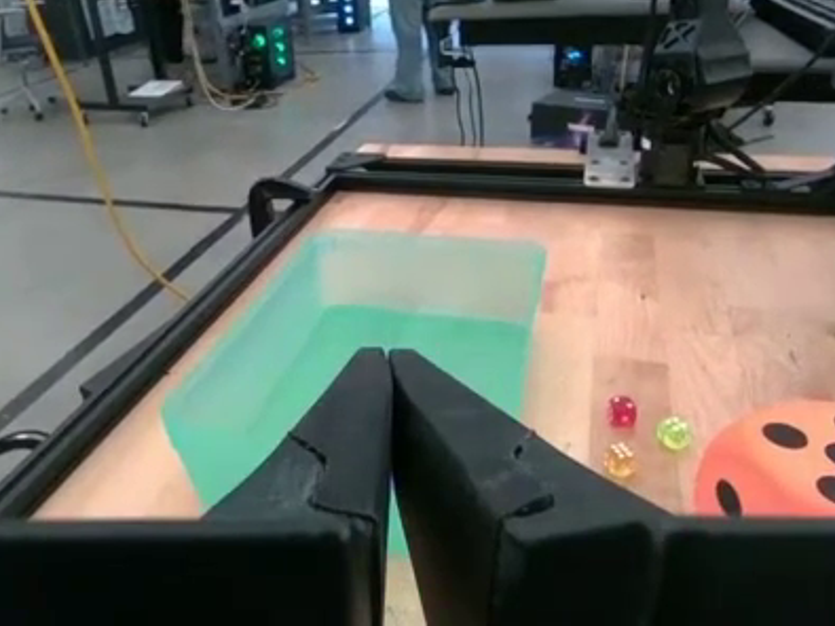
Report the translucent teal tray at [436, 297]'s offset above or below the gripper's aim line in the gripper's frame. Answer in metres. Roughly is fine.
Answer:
down: 0.17
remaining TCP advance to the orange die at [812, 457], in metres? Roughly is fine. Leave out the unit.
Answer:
0.14
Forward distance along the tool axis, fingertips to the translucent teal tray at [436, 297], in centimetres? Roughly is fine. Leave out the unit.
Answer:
41
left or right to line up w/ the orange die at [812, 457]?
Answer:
right
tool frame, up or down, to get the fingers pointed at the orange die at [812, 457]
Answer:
down
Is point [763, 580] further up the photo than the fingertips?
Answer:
no
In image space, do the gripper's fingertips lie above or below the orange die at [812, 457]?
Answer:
above
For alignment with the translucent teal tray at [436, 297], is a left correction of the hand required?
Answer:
no
